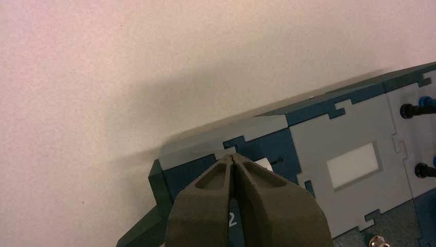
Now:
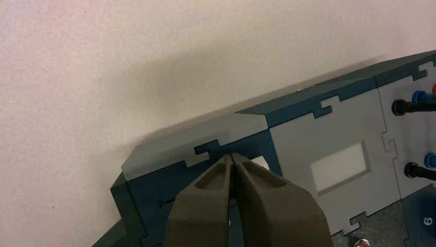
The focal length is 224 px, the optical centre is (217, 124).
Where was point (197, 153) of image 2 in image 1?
[225, 147]
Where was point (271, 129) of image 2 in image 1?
[291, 128]
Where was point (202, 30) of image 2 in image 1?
[223, 42]
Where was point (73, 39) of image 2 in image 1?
[109, 49]
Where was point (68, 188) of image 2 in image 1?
[97, 184]
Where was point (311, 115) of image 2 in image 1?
[327, 115]
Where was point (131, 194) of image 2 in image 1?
[166, 182]
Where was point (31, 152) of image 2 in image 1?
[67, 149]
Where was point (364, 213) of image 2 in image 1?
[378, 210]
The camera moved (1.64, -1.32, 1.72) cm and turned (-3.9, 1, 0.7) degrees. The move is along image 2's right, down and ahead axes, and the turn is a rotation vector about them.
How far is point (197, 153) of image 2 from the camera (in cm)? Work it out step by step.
Match in image 1: (225, 147)
Lens distortion: small
Corrected for the turn = (225, 147) rotated by (3.9, -1, -0.7) degrees = (221, 132)
Shift in x = 221 − 197 = 24 px
Pixels from centre = 221 − 217 = 4 px
Depth = (focal length × move right − pixels from centre × move ahead) ÷ shift = (224 × 1.64 − 4 × 1.72) ÷ 24 = (367.36 − 6.88) ÷ 24 = 360.48 ÷ 24 = 15.0 cm
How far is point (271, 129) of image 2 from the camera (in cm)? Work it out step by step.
Match in image 1: (291, 128)
Lens distortion: small
Corrected for the turn = (291, 128) rotated by (3.9, -1, -0.7) degrees = (287, 112)
Shift in y = 112 − 129 = -17 px
Pixels from centre = 112 − 124 = -12 px
Depth = (focal length × move down − pixels from centre × move ahead) ÷ shift = (224 × (-1.32) − (-12) × 1.72) ÷ (-17) = (-295.68 − (-20.64)) ÷ (-17) = -275.04 ÷ (-17) = 16.2 cm
